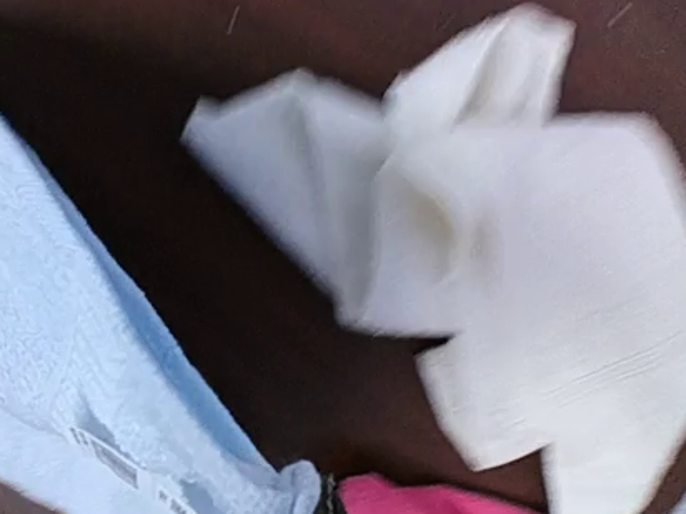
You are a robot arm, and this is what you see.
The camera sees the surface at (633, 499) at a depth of 242 mm.
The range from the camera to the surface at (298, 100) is 211 mm.
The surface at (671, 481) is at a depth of 279 mm.
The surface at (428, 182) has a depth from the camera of 195 mm.
